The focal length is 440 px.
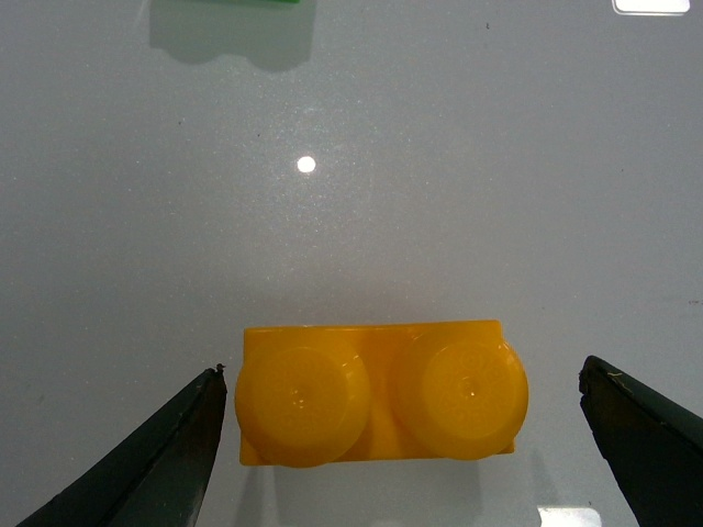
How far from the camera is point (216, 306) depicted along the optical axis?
0.483ft

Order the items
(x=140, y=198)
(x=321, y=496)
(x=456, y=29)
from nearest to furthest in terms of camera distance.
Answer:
(x=321, y=496), (x=140, y=198), (x=456, y=29)

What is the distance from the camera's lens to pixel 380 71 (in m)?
0.172

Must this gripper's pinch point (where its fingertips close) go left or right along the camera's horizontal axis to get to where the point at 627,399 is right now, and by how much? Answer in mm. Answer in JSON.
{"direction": "right", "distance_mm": 45}

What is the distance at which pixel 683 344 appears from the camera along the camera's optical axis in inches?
5.95

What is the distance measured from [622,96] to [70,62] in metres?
0.218

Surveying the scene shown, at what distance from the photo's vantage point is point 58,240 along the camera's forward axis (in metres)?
0.151

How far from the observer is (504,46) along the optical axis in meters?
0.177

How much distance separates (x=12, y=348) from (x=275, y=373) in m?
0.114

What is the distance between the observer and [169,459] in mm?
75

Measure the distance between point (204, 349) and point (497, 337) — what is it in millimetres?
96

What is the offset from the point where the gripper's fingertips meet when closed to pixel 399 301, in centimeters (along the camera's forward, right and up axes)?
(4.8, 0.7, 1.1)

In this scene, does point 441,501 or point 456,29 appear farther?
point 456,29

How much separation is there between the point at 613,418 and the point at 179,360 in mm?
122

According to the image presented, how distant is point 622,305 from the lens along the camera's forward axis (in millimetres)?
154

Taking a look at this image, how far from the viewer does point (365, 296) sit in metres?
0.149

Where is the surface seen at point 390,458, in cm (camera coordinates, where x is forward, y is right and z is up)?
(9.2, 0.8, -4.0)

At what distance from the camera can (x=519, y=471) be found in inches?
5.40

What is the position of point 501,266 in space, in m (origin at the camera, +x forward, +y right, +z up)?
(0.155, 0.053, 0.001)

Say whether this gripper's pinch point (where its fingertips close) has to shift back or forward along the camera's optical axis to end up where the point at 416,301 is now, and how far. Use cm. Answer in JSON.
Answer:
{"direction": "forward", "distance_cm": 4.8}

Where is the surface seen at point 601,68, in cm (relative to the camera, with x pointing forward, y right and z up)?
(17.7, 10.2, 8.2)

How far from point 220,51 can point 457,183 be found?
0.349ft

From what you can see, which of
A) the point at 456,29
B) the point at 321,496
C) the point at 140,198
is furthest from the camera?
the point at 456,29

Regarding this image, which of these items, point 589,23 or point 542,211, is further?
point 589,23

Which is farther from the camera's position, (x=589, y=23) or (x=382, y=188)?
(x=589, y=23)

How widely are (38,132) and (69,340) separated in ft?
0.260

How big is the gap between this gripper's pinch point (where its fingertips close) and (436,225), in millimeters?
70
